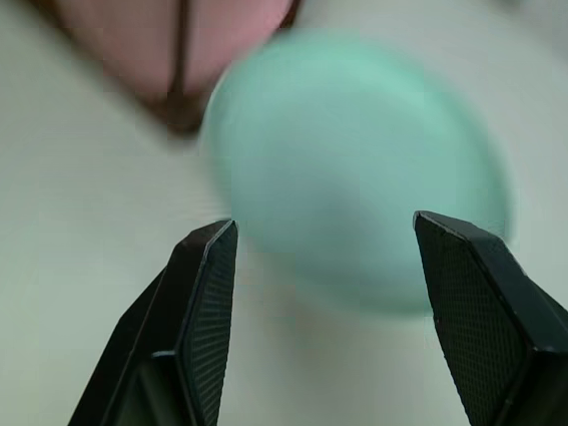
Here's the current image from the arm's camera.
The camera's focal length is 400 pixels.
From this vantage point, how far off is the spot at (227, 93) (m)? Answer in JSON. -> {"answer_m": 0.244}
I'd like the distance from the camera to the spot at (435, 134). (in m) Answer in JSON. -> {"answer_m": 0.272}
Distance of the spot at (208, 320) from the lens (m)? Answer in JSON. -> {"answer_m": 0.070}
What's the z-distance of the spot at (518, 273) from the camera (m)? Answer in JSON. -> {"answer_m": 0.066}
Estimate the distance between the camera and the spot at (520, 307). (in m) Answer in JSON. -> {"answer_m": 0.061}
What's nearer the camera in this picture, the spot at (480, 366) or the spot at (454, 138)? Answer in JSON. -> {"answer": "spot at (480, 366)"}
